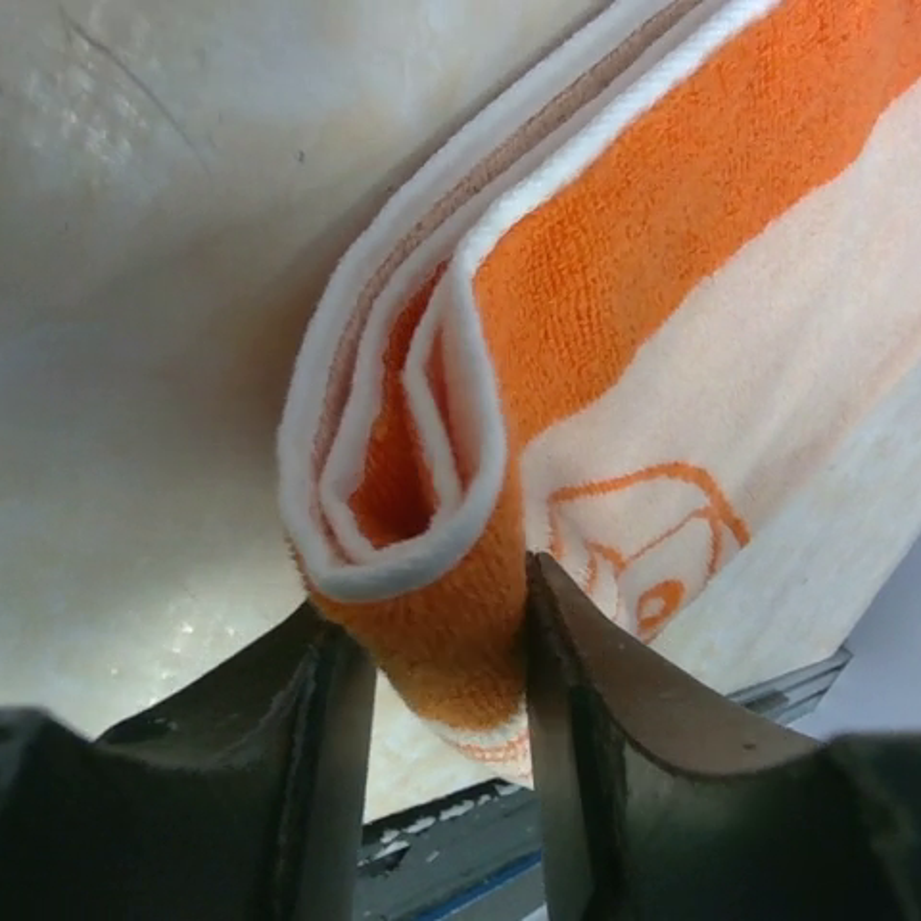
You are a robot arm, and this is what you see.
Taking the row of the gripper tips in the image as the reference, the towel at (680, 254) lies above it.
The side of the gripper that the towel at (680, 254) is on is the right.
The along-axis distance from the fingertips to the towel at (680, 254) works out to 2.3 in.
